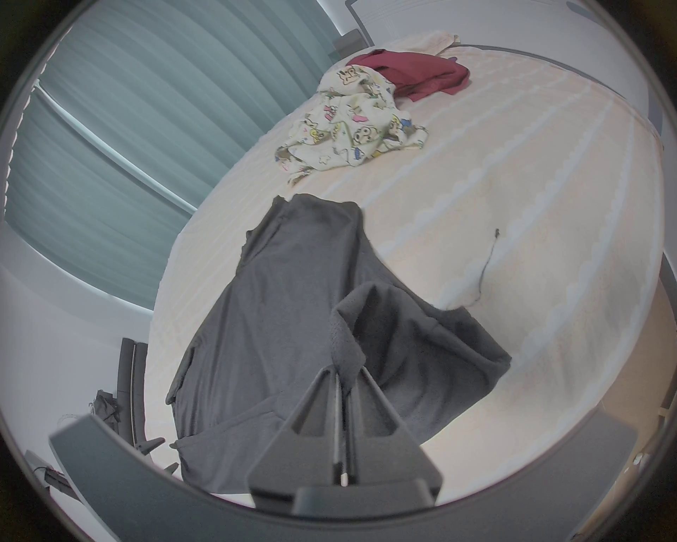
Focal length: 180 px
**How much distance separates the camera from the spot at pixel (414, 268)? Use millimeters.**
168

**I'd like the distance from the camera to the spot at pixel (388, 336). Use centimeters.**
14.7

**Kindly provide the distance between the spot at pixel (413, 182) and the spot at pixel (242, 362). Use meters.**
0.333

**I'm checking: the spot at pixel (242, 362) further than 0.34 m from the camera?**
No

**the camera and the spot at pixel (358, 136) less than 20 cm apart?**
No

